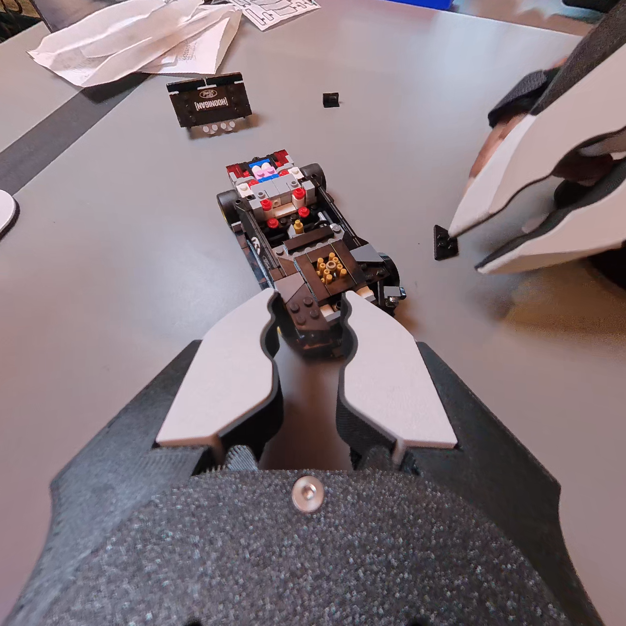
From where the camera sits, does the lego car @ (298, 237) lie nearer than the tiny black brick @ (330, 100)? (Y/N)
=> Y
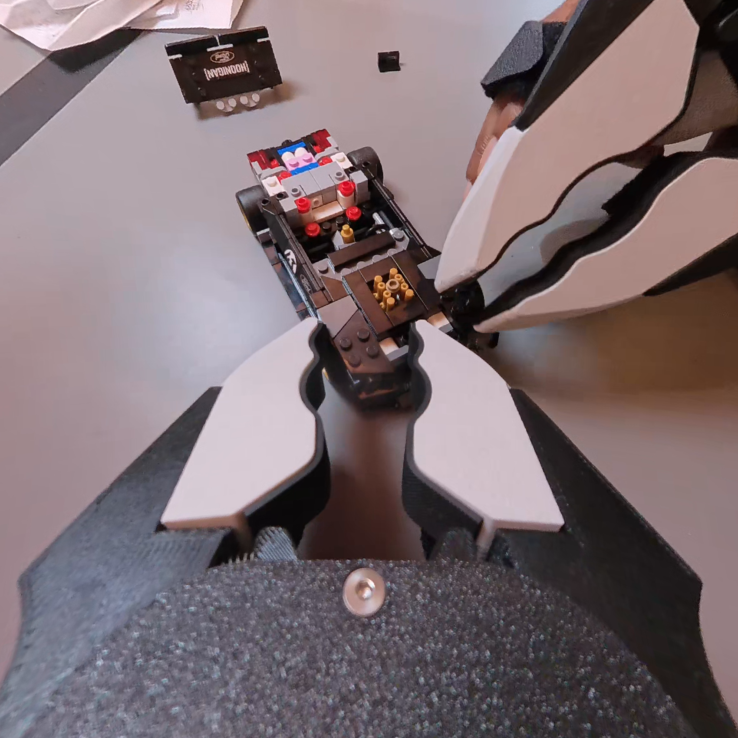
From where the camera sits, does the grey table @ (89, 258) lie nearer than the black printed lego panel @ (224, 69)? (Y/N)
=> Y
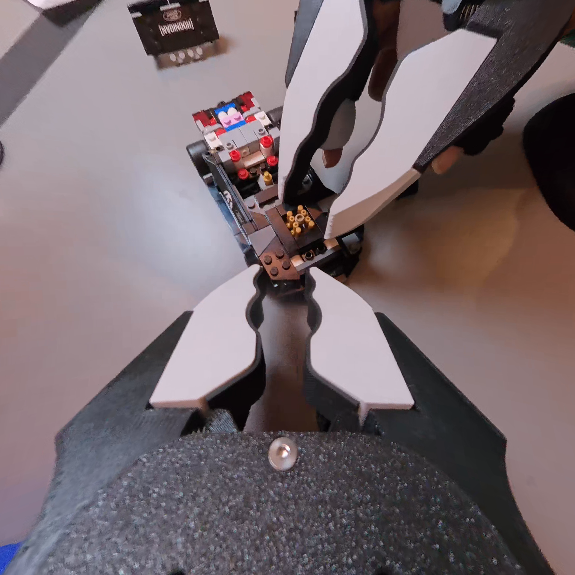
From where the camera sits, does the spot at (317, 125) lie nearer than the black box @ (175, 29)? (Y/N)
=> Y
